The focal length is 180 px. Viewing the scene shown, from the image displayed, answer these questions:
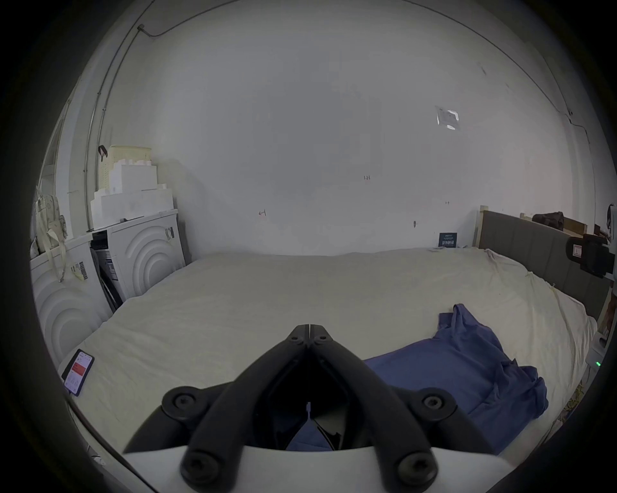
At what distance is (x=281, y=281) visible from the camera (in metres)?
0.754

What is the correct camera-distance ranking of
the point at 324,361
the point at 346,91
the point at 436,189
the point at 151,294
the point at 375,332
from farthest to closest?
the point at 436,189 > the point at 346,91 > the point at 151,294 > the point at 375,332 > the point at 324,361

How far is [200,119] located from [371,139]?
1.166m

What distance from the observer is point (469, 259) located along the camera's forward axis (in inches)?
31.87

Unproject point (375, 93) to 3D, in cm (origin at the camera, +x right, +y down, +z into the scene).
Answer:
(42.2, -98.0, 83.4)

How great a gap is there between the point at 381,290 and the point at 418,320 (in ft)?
0.657

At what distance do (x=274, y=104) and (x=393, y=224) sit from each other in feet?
3.533

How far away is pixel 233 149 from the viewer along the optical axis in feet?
3.245

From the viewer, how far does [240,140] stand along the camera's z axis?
971 millimetres

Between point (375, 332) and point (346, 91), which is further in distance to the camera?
point (346, 91)

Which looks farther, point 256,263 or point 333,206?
point 333,206

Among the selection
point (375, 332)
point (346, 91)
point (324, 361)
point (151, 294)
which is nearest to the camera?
point (324, 361)

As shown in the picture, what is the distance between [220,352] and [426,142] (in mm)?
1470

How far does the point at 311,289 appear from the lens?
0.686 m

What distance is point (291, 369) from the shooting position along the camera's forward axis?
0.071 m

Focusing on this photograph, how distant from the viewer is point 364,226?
108.8 centimetres

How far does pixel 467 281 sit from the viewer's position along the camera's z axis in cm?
59.6

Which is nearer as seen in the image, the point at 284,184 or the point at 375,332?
the point at 375,332

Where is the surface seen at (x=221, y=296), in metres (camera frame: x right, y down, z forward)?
(-0.332, 0.186, 0.624)

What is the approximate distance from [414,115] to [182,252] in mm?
1819

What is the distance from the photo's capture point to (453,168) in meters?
0.931

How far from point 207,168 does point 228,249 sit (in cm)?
58.0

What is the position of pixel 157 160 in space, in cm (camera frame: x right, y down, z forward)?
(-120.2, -68.7, 101.2)
